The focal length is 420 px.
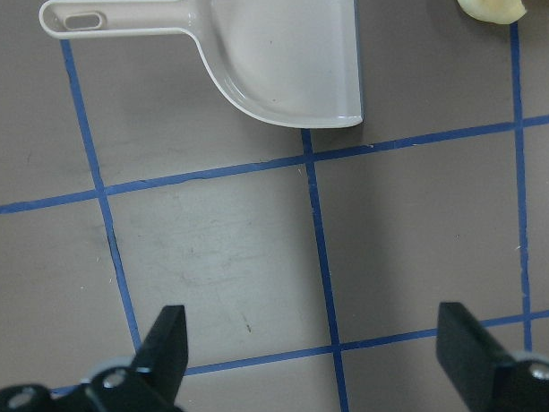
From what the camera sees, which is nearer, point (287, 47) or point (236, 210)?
point (287, 47)

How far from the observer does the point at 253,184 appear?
1.563 ft

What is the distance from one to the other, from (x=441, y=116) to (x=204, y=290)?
13.32 inches

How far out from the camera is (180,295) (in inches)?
19.70

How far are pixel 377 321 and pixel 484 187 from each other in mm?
202

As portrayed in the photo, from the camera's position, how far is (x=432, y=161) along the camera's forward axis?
47.4 centimetres

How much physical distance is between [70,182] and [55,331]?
0.185 meters

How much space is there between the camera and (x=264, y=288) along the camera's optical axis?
0.500 meters

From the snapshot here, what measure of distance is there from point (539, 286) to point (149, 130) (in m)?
0.497

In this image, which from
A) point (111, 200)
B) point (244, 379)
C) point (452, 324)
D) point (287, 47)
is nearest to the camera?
point (452, 324)

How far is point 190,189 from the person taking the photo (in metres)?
0.477

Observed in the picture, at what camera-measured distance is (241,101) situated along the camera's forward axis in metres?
0.452

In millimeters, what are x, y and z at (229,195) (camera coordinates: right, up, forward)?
(-51, 12, 479)

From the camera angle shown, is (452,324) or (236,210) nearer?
(452,324)

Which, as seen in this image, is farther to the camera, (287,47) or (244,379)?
(244,379)

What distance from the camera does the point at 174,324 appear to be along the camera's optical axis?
12.7 cm

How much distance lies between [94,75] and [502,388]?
476mm

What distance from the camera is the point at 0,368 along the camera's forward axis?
0.517 metres

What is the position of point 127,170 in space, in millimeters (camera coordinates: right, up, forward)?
(-165, 40, 472)

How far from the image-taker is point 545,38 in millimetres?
451

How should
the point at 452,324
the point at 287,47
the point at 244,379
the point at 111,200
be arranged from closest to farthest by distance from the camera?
the point at 452,324 < the point at 287,47 < the point at 111,200 < the point at 244,379

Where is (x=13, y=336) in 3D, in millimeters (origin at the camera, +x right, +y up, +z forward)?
(-315, -157, 509)

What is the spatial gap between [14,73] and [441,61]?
46.1cm
